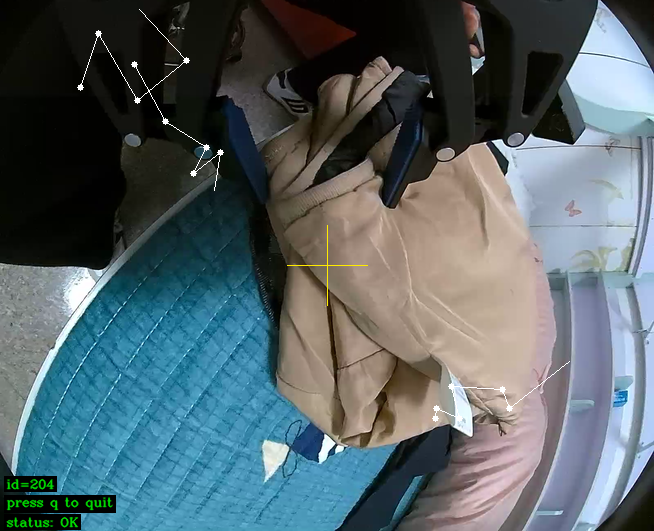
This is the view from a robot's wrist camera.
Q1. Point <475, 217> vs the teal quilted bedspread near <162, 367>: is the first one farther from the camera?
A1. Yes

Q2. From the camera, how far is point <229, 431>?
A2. 0.112 meters

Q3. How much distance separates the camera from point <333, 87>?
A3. 0.107 meters

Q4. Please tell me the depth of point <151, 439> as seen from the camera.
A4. 0.080 meters

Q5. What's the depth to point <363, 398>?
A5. 0.124 meters

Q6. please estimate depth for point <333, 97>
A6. 0.107 meters

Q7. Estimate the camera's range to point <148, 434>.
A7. 0.080 meters

